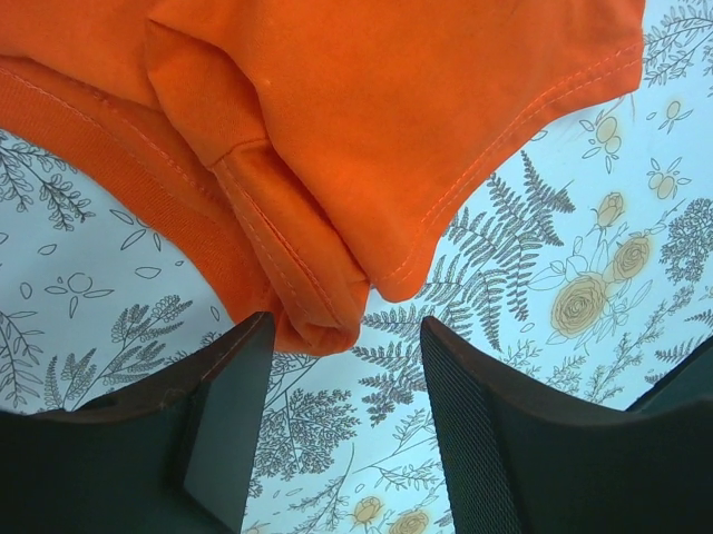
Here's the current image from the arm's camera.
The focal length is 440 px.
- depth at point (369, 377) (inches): 8.8
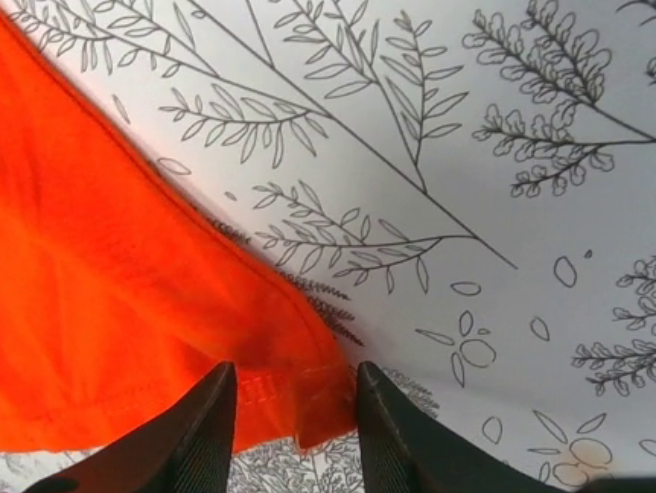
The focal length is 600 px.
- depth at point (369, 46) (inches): 4.6
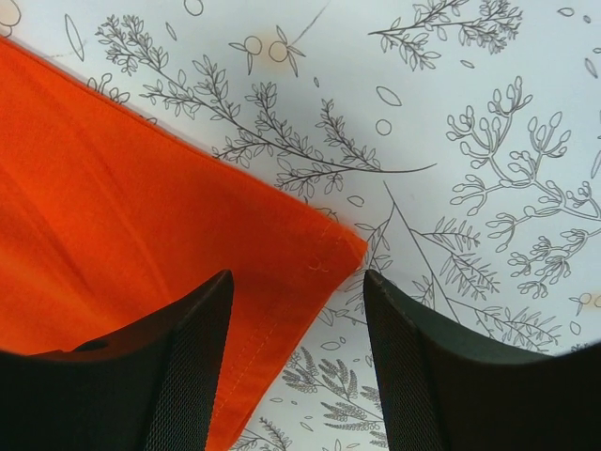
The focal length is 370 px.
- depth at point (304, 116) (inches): 5.4
